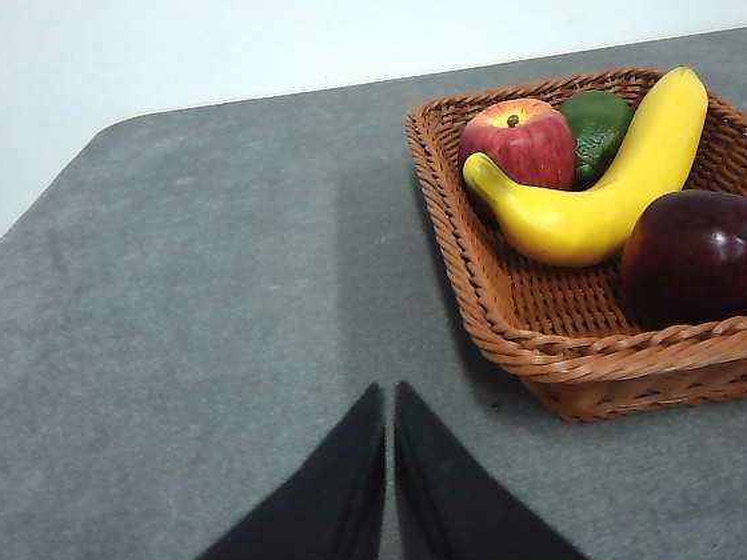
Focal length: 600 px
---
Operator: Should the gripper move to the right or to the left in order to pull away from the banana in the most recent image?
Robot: Left
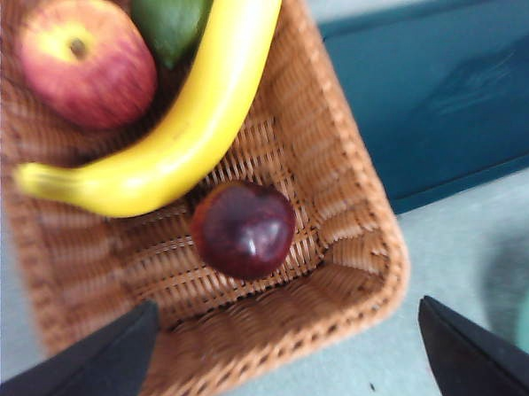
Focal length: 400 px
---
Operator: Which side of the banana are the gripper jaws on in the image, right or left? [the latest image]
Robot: Right
